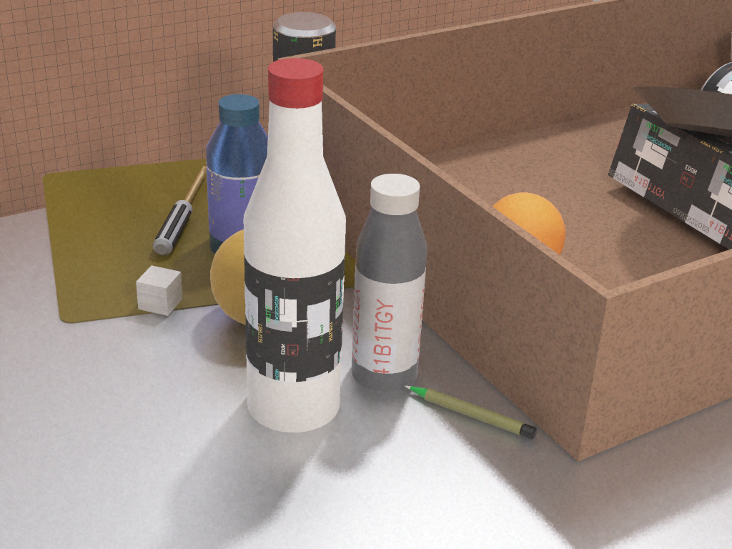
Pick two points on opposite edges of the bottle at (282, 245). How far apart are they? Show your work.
Actual size ≈ 5.9 cm
Edges: (244, 245), (344, 245)
Size in the image = 344 - 244 = 100 px
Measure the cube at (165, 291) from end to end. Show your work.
Actual size ≈ 3.4 cm
Edges: (136, 285), (182, 295)
Size in the image = √((182 - 136)² + (295 - 285)²) = 47 px
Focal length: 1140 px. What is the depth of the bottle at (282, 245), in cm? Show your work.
Distance from the camera = focal length · actual size / size in the image = 1140 · 5.9 / 100 = 67.3 cm
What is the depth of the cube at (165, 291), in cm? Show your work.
Distance from the camera = focal length · actual size / size in the image = 1140 · 3.4 / 47 = 82.5 cm
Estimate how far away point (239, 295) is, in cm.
77.4
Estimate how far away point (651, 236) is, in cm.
93.7
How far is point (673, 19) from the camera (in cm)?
113.7
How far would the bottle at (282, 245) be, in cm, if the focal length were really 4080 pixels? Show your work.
Distance from the camera = focal length · actual size / size in the image = 4080 · 5.9 / 100 = 240.7 cm
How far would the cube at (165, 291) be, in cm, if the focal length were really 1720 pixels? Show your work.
Distance from the camera = focal length · actual size / size in the image = 1720 · 3.4 / 47 = 124.4 cm
